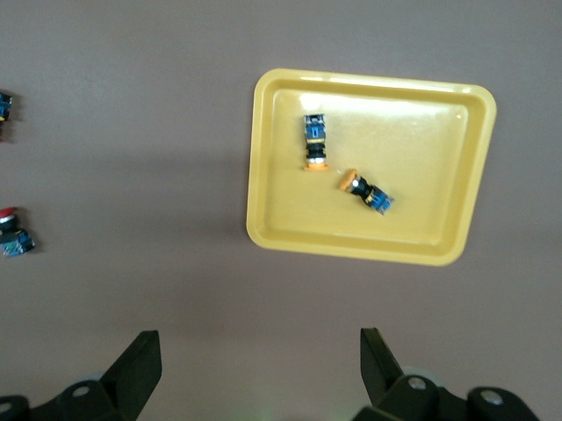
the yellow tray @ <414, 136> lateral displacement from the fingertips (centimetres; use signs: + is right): +21.0
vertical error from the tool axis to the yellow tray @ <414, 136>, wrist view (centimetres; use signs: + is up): +13.2
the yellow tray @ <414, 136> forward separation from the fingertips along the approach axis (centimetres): 35.4
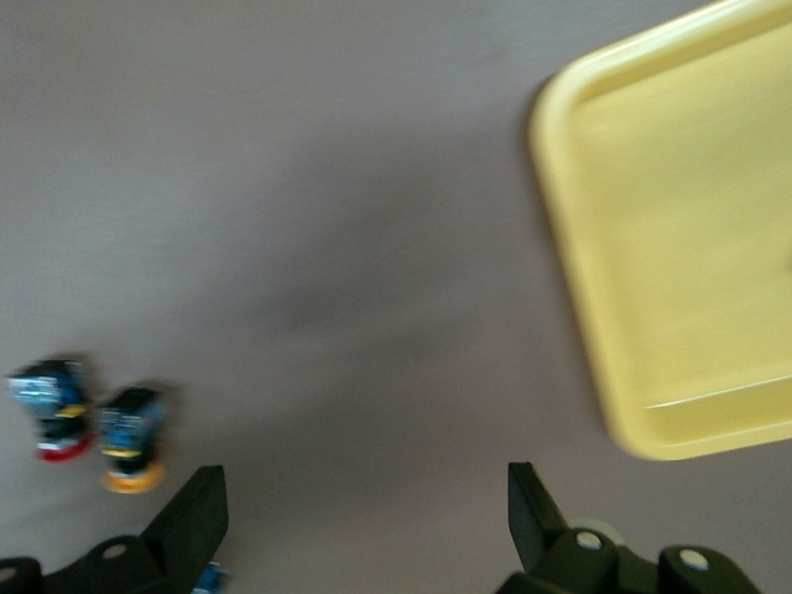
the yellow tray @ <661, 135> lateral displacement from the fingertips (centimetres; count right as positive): +16.4
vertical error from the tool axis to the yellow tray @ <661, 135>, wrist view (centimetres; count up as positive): +14.1
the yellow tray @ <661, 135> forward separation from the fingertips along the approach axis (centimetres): 12.7
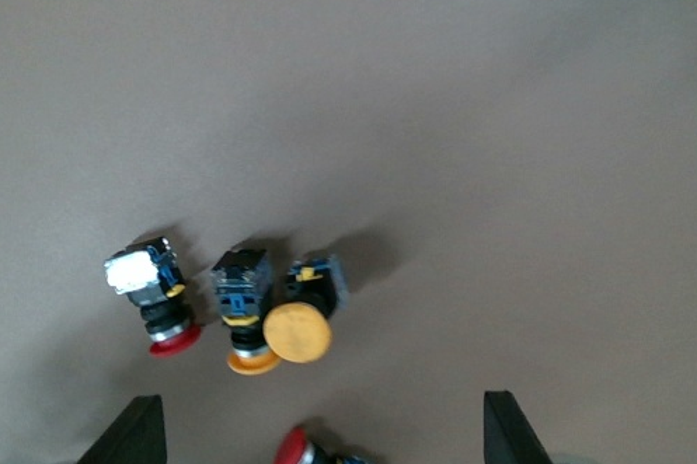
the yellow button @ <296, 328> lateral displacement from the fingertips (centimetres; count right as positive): -2.4
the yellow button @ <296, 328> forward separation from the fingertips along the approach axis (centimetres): 14.4
